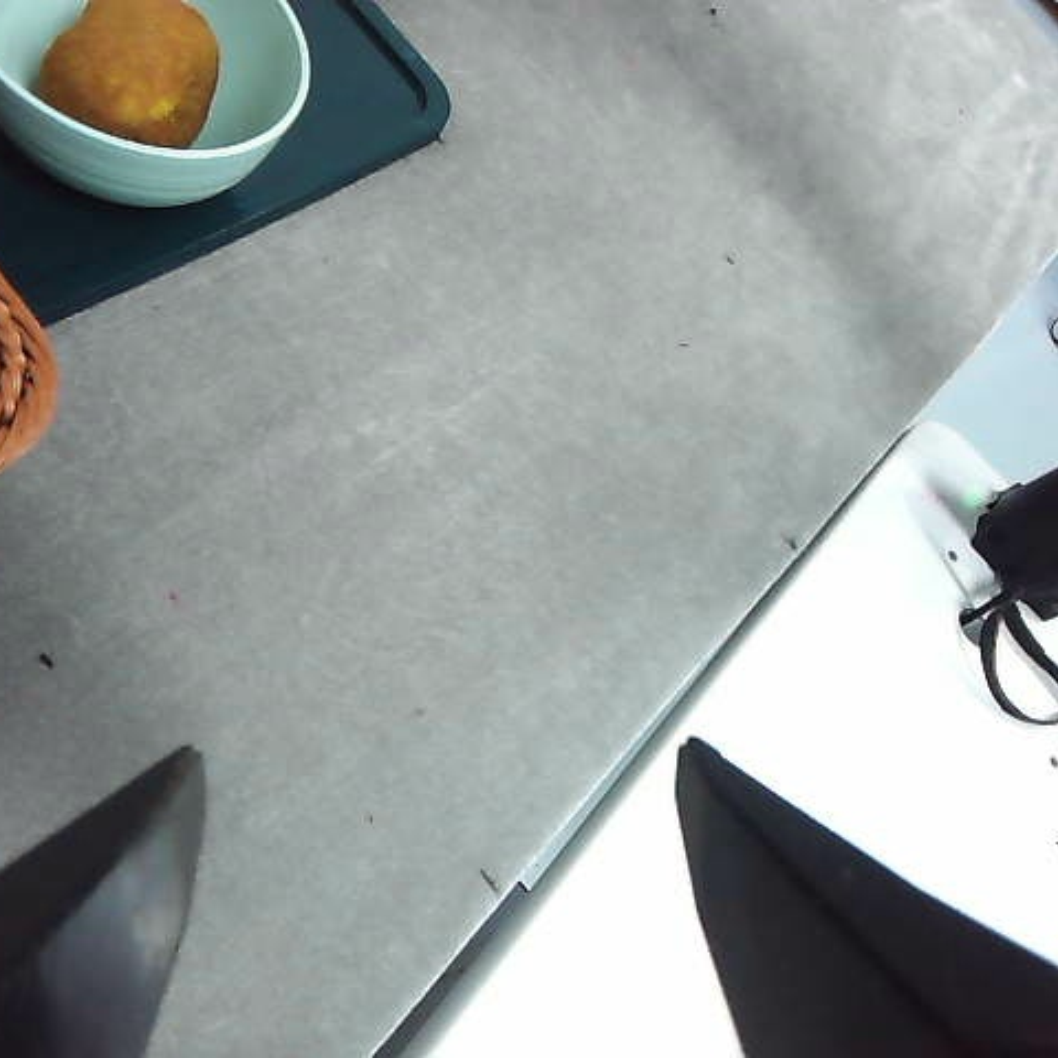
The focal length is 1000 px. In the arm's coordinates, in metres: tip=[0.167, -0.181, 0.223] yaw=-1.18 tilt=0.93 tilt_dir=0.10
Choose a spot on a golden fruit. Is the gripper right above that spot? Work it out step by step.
Golden fruit: pixel (131, 67)
Where the gripper would land: (194, 966)
Gap right in the image ~ -0.064 m
Gap up in the image ~ 0.276 m
Image right, in the arm's axes = (cos(yaw), sin(yaw)) = (cos(-1.18), sin(-1.18)) = (0.381, -0.925)
Image up, in the arm's axes = (-sin(yaw), cos(yaw)) = (0.925, 0.381)
Move = gap right * image right + gap up * image up = -0.064 * (0.381, -0.925) + 0.276 * (0.925, 0.381) = (0.231, 0.164) m
New position = tip + move = (0.167, -0.181) + (0.231, 0.164) = (0.398, -0.017) m
Distance to move = sqrt(0.231**2 + 0.164**2) = 0.283 m
Lined up (within 0.02 m)? 0.283 >= 0.02, so no
